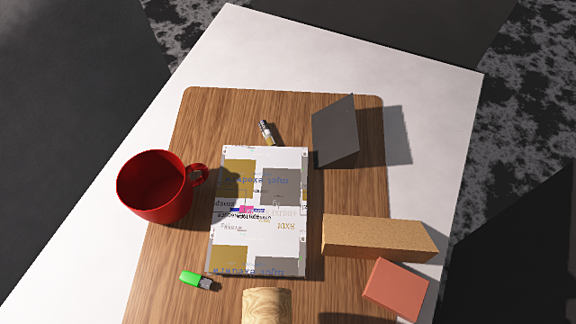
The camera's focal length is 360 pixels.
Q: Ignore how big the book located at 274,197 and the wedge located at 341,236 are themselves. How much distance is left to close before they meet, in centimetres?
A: 2.1 centimeters.
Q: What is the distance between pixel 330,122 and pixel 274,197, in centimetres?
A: 15.0 centimeters.
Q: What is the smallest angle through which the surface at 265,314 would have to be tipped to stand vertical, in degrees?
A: 89 deg.
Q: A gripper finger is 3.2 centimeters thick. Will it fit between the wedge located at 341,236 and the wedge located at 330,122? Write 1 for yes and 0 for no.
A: 1
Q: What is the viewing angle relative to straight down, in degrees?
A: 29 deg.
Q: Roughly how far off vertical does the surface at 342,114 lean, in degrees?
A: 47 deg.
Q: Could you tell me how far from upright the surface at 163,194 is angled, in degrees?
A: 90 deg.
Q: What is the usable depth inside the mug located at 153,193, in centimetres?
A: 6.7 centimeters.
